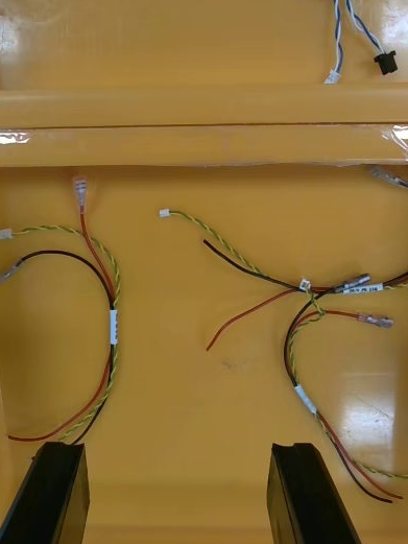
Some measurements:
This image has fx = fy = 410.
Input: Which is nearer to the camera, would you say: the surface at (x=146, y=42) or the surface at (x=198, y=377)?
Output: surface at (x=146, y=42)
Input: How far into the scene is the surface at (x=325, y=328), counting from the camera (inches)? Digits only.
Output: 10.4
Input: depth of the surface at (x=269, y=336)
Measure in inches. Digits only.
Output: 10.4
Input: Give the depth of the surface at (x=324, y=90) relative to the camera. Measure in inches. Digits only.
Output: 6.5
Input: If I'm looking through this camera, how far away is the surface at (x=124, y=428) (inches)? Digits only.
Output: 11.2
